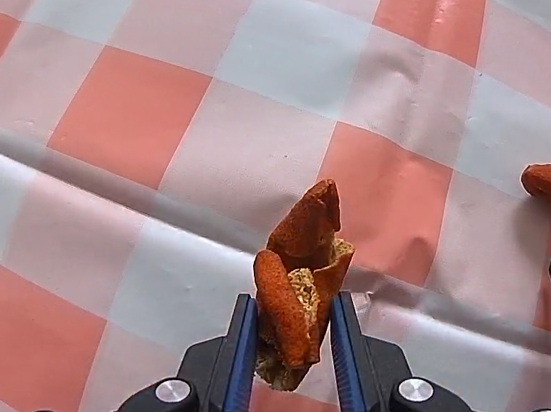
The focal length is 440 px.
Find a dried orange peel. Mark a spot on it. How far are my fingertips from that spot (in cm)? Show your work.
Where the fingertips would meet: pixel (293, 315), depth ≈ 13.1 cm
Dried orange peel: pixel (304, 262), depth ≈ 12.3 cm
Ahead = object depth - fingertip depth = 12.3 - 13.1 = -0.8 cm
Right of the fingertips ≈ 0.3 cm
Down from the fingertips ≈ -1.8 cm
Straight-line distance = √(ahead² + right² + down²) = √((-0.8)² + 0.3² + (-1.8)²) = 2.0 cm
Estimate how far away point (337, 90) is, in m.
0.188
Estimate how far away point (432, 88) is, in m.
0.194
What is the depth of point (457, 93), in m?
0.194
